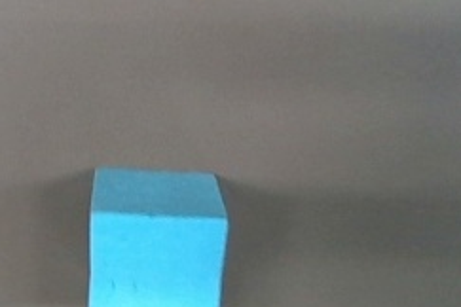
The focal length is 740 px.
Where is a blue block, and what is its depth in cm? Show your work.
Position in the image: (156, 237)
Edges: (90, 257), (223, 263)
Size in pixels = √((223 - 90)² + (263 - 257)²) = 133 px
Physical size ≈ 5.6 cm
Depth = focal length × physical size / size in pixels = 740 × 5.6 / 133 = 31.2 cm
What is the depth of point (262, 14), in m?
0.340
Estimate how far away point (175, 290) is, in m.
0.315
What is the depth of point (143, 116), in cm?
35.4
